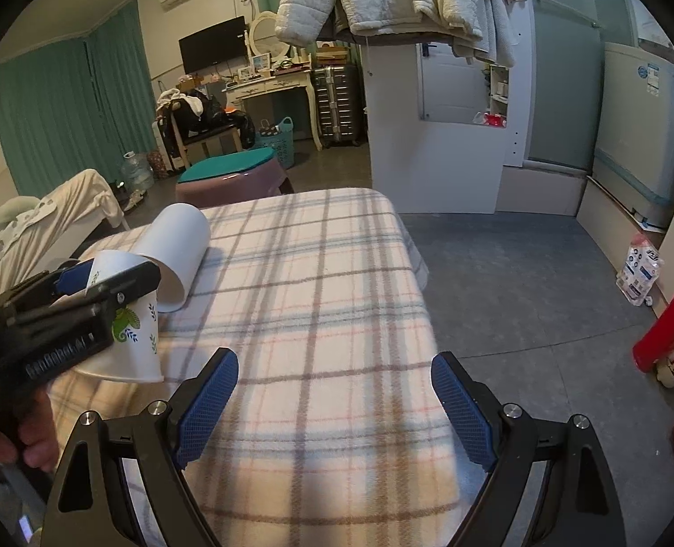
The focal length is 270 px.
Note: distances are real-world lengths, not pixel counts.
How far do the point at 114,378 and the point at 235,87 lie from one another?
2.408 m

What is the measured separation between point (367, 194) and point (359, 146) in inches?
80.23

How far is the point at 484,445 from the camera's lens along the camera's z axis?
0.060 metres

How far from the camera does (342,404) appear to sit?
0.500ft

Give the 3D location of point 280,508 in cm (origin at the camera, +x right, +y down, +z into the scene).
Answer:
(-3.1, 12.7, 10.6)

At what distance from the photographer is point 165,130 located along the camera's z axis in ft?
4.630

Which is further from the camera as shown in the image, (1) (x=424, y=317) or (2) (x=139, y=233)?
(2) (x=139, y=233)

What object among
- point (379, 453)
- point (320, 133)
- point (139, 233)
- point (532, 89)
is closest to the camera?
point (379, 453)

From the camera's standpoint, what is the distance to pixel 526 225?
1.108 meters

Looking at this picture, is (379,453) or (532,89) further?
(532,89)

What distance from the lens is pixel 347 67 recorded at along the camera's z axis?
1686 mm

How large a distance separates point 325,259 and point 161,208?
6.924 feet

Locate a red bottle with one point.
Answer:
(664, 330)

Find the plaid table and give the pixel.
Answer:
(318, 299)

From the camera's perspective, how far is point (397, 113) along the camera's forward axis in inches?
36.66

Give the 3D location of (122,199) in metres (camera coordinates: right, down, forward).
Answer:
(-2.278, -0.799, 2.170)

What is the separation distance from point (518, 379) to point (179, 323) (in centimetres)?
79.7

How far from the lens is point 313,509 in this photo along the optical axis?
10.5 centimetres

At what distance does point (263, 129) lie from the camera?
173.9cm
